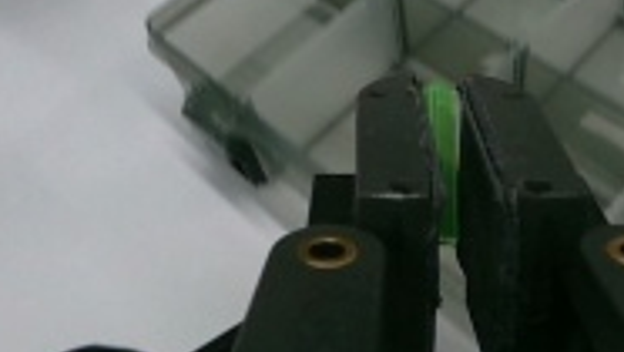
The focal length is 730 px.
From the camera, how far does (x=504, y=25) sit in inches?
9.92

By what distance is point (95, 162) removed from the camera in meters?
0.258

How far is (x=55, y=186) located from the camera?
0.841 feet

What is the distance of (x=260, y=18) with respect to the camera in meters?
0.260

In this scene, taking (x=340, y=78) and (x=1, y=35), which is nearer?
(x=340, y=78)

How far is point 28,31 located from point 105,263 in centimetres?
11.8

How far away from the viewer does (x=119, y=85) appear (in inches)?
10.81

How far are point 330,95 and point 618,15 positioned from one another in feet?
0.340

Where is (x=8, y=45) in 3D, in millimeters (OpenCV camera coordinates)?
(-121, -53, 298)

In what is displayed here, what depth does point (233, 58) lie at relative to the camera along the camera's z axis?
0.262 m

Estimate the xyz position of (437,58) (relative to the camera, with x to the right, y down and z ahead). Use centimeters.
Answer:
(4.2, -3.9, 23.5)

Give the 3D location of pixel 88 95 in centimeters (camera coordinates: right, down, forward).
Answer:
(-8.1, -3.0, 27.5)

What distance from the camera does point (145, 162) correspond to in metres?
0.253

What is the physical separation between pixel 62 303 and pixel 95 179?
0.141 ft

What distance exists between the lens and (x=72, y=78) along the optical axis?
28.1 cm

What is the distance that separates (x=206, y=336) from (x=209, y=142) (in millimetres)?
68

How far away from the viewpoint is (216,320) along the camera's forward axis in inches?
8.61

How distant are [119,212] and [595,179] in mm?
150

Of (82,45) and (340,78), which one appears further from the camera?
(82,45)
